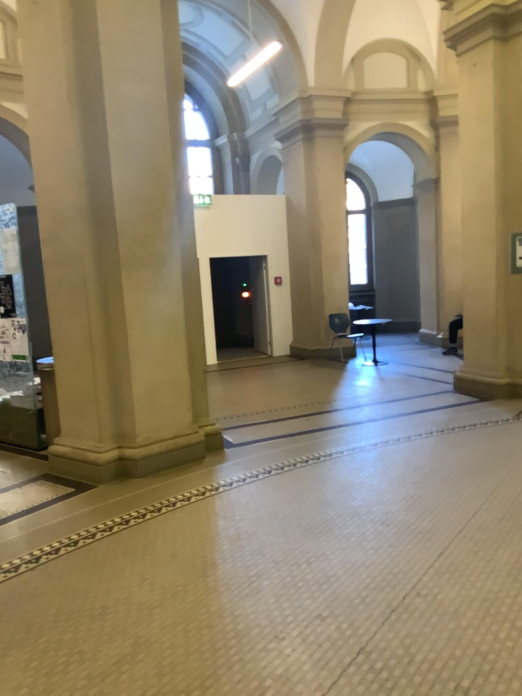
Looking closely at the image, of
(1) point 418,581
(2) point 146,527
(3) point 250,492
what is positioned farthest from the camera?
(3) point 250,492

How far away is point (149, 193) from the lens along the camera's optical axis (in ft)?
15.3

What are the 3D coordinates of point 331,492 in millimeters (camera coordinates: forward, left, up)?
(4039, -507, -1070)

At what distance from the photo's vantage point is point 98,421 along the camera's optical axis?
4680mm

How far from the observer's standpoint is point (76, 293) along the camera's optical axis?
185 inches

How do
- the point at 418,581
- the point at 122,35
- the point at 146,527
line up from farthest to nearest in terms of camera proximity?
the point at 122,35 > the point at 146,527 > the point at 418,581

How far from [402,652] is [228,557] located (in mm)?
1154

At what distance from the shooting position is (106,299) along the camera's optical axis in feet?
15.3

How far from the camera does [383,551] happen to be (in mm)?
3131

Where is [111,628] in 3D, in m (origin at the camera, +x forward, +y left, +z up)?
(2.59, 0.67, -1.30)

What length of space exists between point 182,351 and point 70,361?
0.93m

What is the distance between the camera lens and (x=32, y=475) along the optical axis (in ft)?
15.7

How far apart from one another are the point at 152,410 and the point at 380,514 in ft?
6.93

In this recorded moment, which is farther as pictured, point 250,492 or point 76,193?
point 76,193

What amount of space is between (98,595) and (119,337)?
226 cm

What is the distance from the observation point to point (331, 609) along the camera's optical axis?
264cm

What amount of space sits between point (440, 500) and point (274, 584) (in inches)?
56.0

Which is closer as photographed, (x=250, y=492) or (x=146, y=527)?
(x=146, y=527)

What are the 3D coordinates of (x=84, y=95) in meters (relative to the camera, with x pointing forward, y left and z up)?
(4.47, 1.37, 1.91)

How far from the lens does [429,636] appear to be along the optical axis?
7.89ft

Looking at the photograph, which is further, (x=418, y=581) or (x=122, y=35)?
(x=122, y=35)

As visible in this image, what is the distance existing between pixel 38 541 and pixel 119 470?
3.92 feet

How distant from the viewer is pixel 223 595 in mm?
2809
